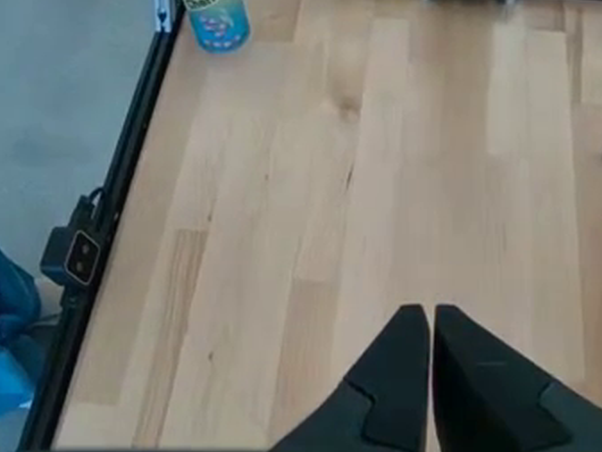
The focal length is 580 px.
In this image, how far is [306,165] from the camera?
2.081 ft

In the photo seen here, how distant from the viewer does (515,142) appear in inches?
24.47

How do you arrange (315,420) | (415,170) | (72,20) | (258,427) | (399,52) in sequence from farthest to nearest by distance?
(72,20), (399,52), (415,170), (258,427), (315,420)

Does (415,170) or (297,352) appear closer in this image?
(297,352)

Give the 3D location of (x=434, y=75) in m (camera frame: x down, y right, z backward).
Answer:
(-0.177, 0.159, -0.672)

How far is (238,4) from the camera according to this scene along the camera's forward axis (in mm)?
676

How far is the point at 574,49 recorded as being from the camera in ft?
2.203

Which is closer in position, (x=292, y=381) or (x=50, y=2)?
(x=292, y=381)

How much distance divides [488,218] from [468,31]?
0.258 m

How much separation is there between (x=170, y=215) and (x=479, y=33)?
42.7cm

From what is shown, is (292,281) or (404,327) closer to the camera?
(404,327)

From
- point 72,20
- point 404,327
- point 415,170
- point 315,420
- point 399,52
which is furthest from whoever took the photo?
point 72,20

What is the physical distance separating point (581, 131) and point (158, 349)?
0.505 m

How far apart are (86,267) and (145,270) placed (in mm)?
55

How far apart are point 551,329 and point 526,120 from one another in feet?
0.799

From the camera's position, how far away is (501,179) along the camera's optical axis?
60.3 cm

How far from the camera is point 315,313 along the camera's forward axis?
55.9 centimetres

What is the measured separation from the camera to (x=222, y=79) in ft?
2.290

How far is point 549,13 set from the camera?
69.9cm

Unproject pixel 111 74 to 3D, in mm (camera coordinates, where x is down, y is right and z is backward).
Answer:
(-456, -563, -1812)

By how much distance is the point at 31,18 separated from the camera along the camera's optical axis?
6.488 feet

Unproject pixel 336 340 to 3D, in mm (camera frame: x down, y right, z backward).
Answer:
(108, 35, -545)

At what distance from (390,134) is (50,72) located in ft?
5.044
